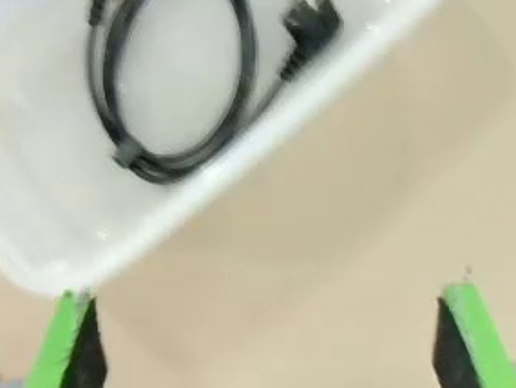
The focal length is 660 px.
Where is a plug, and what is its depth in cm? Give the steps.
Location: (314, 22)
Opposite edges: (285, 15), (319, 53)
Size in the image = √((319 − 285)² + (53 − 15)²) = 51 px
Real size ≈ 3.4 cm
Distance = focal length × real size / size in the image = 660 × 3.4 / 51 = 44.0 cm
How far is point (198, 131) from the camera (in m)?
0.448
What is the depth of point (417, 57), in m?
0.462
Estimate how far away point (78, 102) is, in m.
0.452
